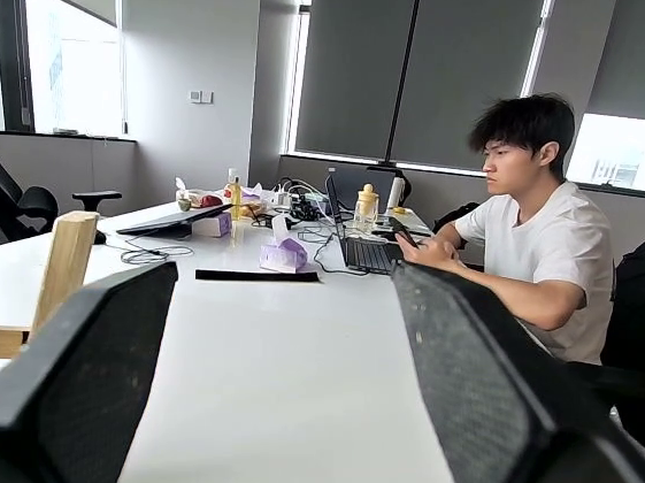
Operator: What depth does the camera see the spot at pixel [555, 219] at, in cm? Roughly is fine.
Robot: 85 centimetres
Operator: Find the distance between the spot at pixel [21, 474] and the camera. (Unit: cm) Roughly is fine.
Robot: 5 centimetres
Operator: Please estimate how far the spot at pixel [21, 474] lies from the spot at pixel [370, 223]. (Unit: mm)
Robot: 1300 millimetres
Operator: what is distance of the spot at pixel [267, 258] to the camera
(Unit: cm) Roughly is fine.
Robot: 81 centimetres
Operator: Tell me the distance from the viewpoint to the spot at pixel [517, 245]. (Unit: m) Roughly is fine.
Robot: 0.93 metres
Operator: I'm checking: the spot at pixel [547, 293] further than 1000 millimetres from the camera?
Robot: no
